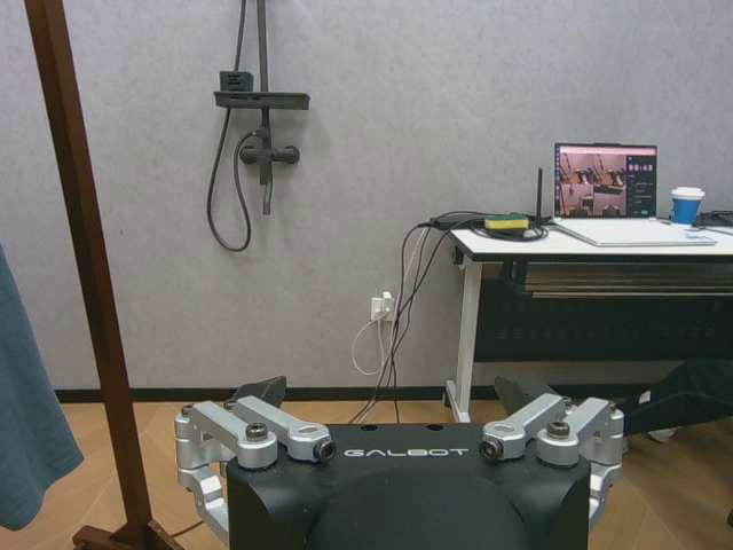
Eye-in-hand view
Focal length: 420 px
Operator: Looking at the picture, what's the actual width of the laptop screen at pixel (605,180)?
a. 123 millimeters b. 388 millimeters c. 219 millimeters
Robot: c
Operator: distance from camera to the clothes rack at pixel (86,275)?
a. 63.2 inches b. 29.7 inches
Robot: b
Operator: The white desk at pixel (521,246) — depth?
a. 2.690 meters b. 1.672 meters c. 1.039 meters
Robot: c
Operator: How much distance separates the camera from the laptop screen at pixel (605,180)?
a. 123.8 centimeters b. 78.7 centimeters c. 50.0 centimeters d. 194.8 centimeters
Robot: a
